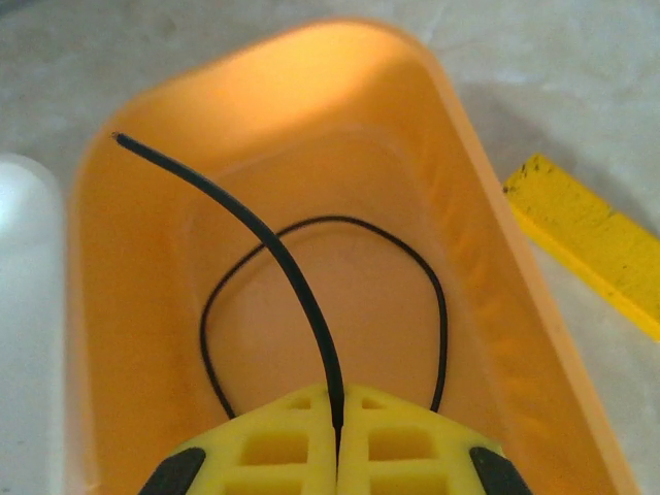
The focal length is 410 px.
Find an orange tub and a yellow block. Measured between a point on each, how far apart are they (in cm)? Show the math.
Orange tub: at (333, 118), depth ≈ 21.3 cm
Yellow block: at (596, 241), depth ≈ 17.0 cm
Offset across the image ≈ 12.9 cm
Depth offset = 21.3 − 17.0 = 4.3 cm
Total distance = √(offset across the image² + depth offset²) = √(12.9² + 4.3²) = 13.6 cm
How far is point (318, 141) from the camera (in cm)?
22.2
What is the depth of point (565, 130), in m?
0.200
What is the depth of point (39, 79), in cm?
29.5
